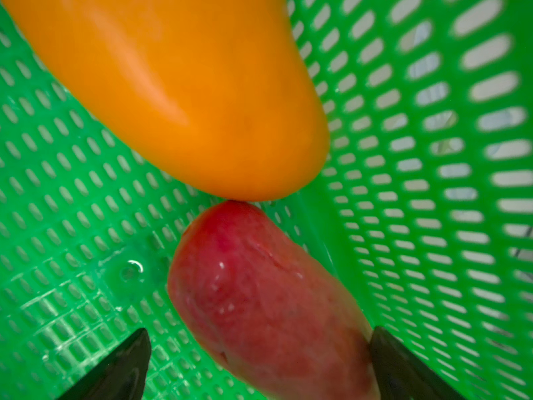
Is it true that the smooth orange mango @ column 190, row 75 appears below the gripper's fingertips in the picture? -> No
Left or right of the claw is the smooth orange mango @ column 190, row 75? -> Left
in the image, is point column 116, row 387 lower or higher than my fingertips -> Lower
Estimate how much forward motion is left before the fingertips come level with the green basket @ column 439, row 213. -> Around 5 millimetres
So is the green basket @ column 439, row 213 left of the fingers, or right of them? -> Right
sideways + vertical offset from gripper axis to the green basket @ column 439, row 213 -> 61 millimetres right; 53 millimetres up
